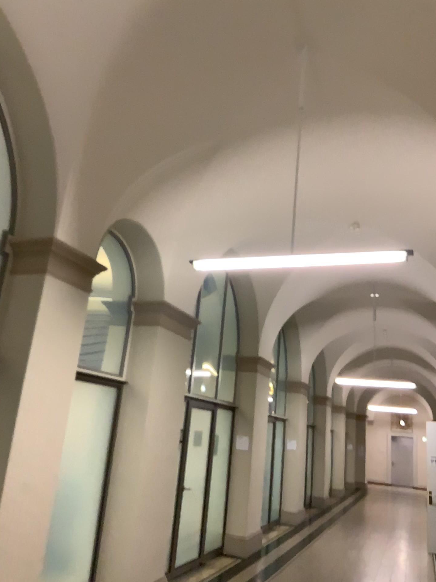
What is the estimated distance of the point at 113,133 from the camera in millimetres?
3918

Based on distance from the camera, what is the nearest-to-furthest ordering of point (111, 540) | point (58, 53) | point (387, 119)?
point (58, 53) < point (387, 119) < point (111, 540)

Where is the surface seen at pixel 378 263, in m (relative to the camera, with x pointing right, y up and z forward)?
(1.07, 0.18, 3.28)

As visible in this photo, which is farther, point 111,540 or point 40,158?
point 111,540

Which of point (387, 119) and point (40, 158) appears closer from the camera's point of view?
point (40, 158)

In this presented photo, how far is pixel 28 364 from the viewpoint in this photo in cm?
347

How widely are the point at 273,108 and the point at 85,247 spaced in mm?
2127

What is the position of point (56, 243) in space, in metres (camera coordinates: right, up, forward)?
(-1.22, 0.36, 3.70)

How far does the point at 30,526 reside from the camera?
11.1 feet

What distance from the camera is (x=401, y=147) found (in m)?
4.59

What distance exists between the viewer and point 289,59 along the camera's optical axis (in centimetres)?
394

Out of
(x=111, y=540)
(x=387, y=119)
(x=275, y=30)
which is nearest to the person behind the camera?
(x=275, y=30)

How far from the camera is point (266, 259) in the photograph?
11.5 feet

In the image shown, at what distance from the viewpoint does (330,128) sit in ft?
15.6

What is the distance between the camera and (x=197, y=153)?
4738mm

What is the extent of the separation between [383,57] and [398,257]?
1642mm

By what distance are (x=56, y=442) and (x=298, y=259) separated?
218cm

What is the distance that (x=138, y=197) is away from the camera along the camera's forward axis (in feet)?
15.2

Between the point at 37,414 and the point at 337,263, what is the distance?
2.35m

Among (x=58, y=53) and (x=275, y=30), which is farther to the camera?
(x=275, y=30)

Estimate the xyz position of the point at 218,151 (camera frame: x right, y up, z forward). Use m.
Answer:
(0.00, 1.37, 4.83)

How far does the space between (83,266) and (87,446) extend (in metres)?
1.84

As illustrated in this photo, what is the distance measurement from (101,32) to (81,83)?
0.37 metres
